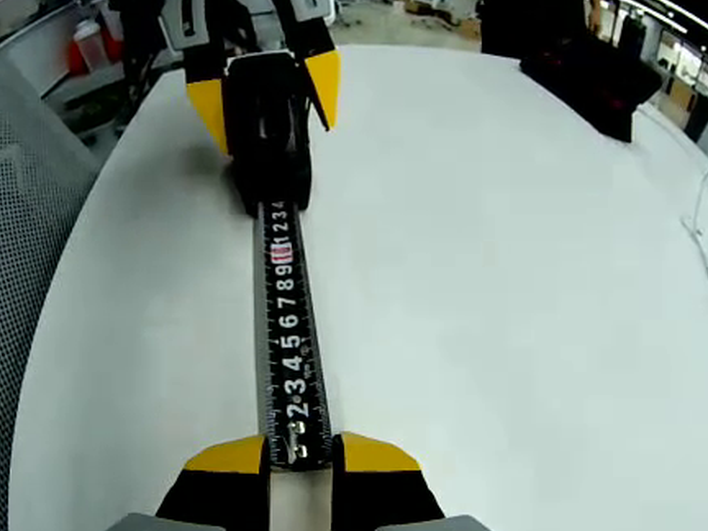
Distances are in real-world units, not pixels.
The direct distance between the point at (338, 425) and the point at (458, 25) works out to 427 centimeters.
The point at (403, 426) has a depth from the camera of 13 centimeters.
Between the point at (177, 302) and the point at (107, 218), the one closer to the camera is the point at (177, 302).
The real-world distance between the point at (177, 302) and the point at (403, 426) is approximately 13 centimeters.
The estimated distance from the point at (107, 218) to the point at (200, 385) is 15 centimeters.
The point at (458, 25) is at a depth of 313 centimeters.
